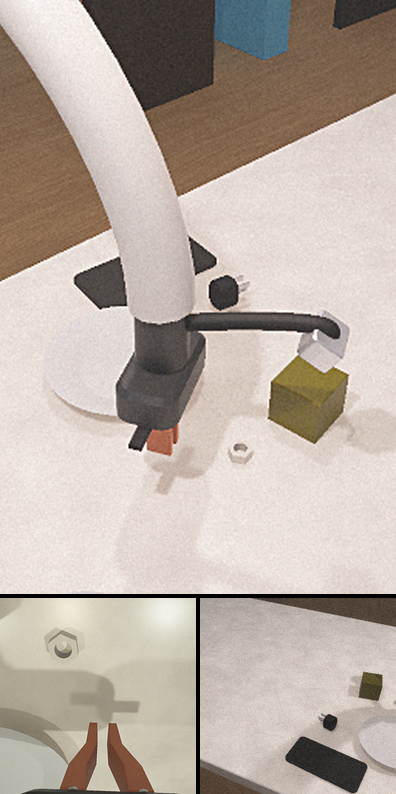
depth order the plate at (4, 761) vs the nut at (59, 654) - farther: the plate
line length pixel (144, 767) to the nut at (59, 654): 148 mm
est. distance the plate at (4, 761) to pixel (102, 712): 112 mm
range to pixel (62, 719): 196 mm
less depth (pixel (55, 678) vs pixel (144, 767)): pixel (55, 678)
